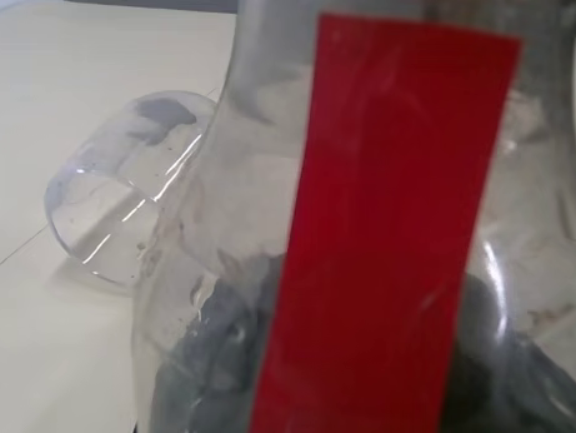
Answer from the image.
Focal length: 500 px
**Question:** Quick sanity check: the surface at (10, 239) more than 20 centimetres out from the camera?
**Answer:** Yes.

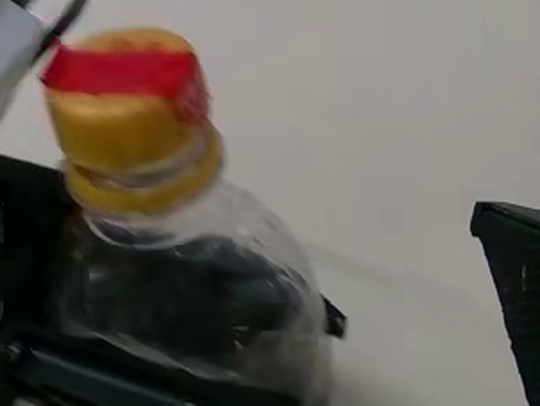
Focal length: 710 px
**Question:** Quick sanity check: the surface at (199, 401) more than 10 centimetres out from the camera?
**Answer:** Yes.

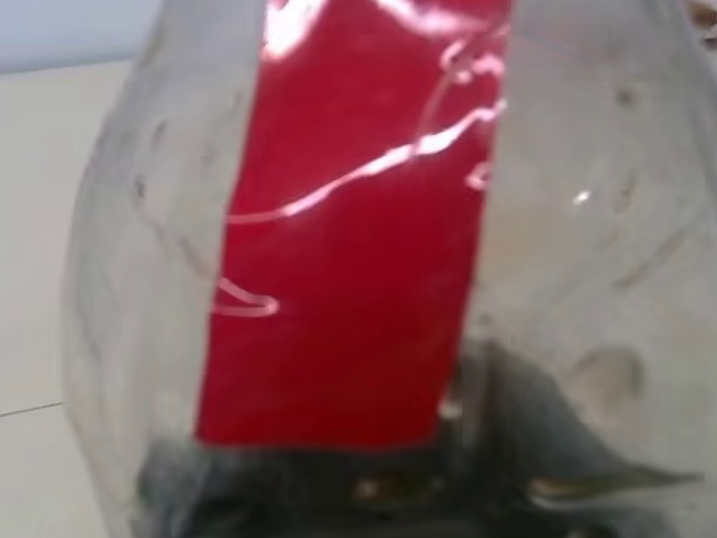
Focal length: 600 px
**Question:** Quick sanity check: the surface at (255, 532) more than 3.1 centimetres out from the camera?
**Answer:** Yes.

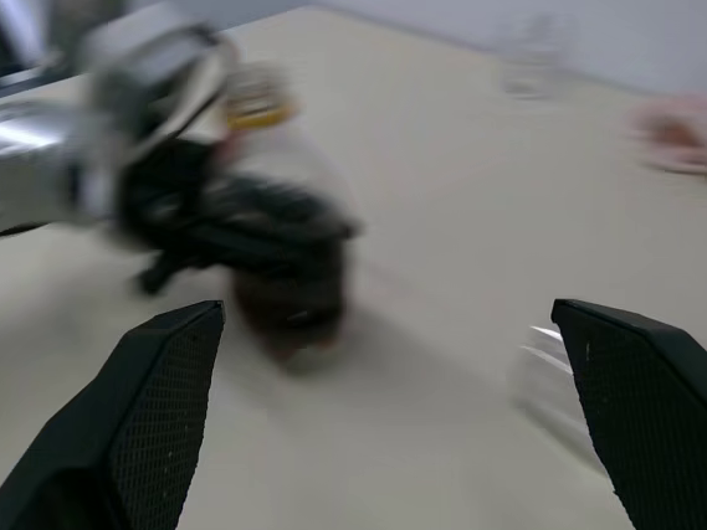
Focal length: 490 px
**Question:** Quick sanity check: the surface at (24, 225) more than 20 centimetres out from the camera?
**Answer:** Yes.

